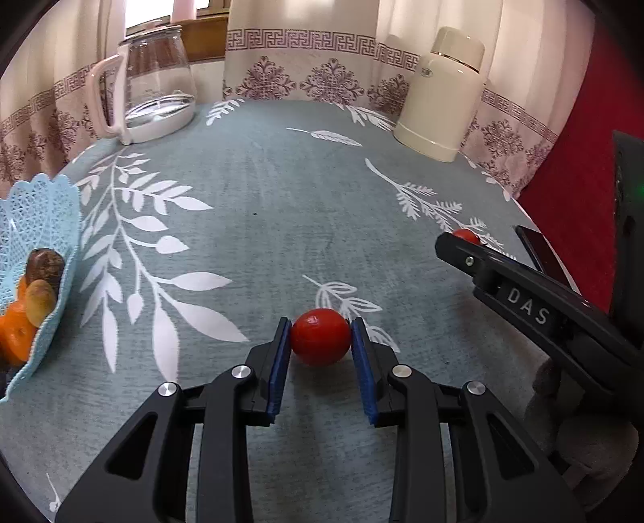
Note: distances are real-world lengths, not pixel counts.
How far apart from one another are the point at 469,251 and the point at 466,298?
0.226 ft

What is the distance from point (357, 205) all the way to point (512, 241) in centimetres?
21.4

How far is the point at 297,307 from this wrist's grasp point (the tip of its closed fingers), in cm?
2.5

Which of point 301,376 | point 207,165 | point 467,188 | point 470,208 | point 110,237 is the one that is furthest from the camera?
point 467,188

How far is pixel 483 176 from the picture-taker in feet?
1.167

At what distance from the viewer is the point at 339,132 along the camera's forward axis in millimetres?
344

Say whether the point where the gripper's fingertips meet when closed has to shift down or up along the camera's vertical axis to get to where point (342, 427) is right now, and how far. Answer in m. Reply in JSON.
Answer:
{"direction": "down", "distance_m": 0.049}

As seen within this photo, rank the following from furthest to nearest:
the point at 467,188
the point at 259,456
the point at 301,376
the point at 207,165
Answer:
the point at 467,188
the point at 207,165
the point at 301,376
the point at 259,456

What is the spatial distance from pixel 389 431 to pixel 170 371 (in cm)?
12.2

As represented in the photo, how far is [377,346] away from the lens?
0.094 m

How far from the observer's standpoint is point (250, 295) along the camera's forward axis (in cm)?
15.1

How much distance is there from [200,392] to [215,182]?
0.204m

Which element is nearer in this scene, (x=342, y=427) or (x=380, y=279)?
(x=342, y=427)

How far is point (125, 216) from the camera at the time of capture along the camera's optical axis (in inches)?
6.89

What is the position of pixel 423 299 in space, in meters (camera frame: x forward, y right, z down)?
(0.167, 0.075, 0.026)

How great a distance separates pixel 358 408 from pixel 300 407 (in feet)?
0.100

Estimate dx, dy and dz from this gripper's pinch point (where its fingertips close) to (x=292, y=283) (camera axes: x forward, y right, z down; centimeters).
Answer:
(3.0, -1.7, -2.2)

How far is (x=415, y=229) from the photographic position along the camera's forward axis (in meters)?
0.217

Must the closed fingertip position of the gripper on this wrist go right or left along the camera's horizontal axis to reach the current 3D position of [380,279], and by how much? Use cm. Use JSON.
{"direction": "right", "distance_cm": 4.4}

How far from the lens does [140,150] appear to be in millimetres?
254

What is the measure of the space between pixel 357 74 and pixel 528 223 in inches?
18.30

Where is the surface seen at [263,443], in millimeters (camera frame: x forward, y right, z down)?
(95, -27, 87)

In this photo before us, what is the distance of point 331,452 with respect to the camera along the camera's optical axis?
0.096 m

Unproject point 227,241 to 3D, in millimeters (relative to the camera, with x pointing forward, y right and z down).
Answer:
(175, -68, -16)

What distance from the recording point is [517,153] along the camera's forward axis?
1.985 feet

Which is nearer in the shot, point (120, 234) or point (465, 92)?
point (120, 234)

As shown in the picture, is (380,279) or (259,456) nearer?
(259,456)
